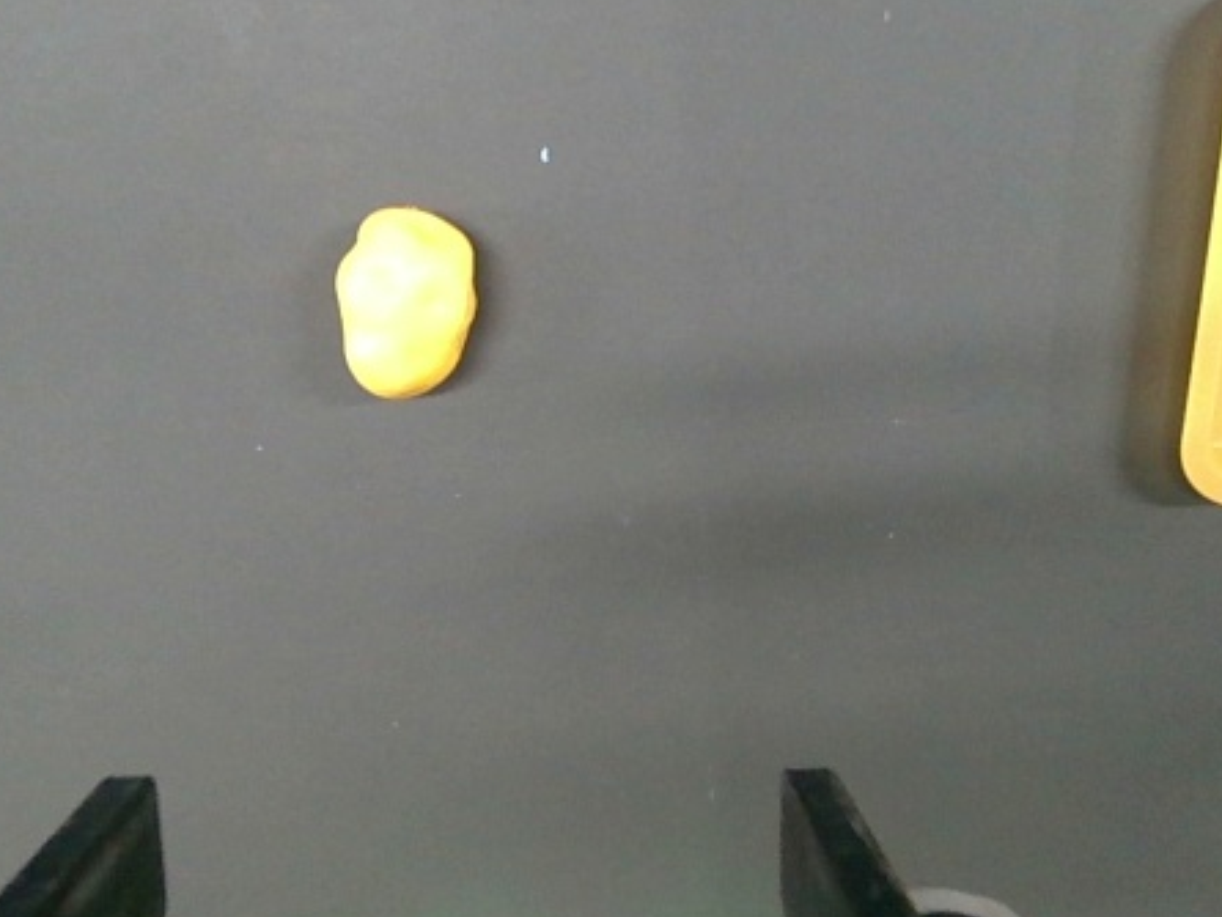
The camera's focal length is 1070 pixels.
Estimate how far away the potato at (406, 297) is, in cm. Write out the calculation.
Actual size ≈ 9.3 cm
Endpoints: (406, 207), (406, 399)
Size in pixels = 399 - 207 = 192 px
Distance = focal length × actual size / size in pixels = 1070 × 9.3 / 192 = 51.8 cm
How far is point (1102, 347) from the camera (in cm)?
55.9
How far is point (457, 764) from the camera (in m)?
0.636
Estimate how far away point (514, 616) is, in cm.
60.8
